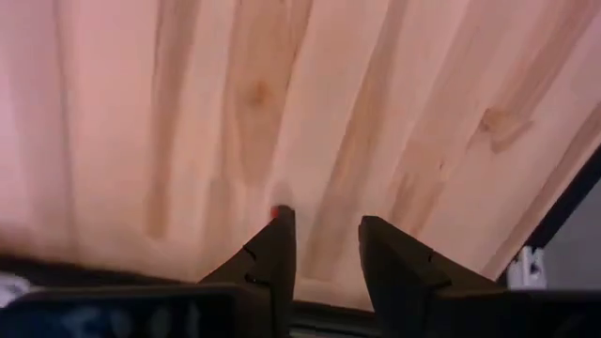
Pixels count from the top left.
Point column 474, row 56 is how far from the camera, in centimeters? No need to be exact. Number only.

19

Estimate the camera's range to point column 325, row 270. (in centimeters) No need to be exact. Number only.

27

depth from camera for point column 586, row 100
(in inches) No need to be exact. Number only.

8

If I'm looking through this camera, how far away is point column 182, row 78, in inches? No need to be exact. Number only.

8

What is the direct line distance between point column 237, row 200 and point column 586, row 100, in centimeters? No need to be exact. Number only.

26

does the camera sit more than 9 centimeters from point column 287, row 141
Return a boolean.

True

